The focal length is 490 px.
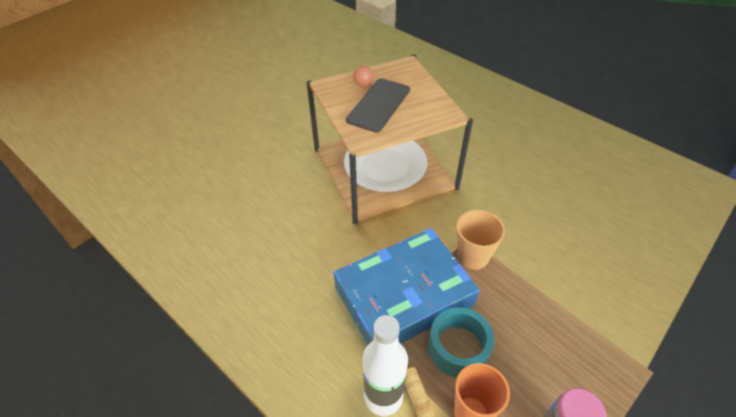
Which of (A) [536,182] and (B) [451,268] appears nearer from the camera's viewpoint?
(B) [451,268]

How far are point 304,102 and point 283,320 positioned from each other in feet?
1.976

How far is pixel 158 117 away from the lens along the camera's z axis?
120.1 cm

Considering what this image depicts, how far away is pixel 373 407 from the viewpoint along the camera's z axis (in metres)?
0.723

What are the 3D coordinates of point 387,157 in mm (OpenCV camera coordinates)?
(43, -113, 1085)

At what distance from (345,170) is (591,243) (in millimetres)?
519

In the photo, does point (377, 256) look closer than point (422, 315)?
No

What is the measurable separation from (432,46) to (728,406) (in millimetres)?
1540

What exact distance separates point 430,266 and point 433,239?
0.193 ft

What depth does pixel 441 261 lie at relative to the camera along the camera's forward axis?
854mm

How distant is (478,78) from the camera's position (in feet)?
4.251

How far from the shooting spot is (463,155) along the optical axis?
3.156 ft

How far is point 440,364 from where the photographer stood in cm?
77.0

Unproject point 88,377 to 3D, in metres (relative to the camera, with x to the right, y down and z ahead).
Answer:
(-0.981, 0.593, 1.718)

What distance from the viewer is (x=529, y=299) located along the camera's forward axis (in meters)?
0.867

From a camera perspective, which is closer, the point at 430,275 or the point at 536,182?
the point at 430,275

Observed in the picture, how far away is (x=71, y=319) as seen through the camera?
1.865 metres
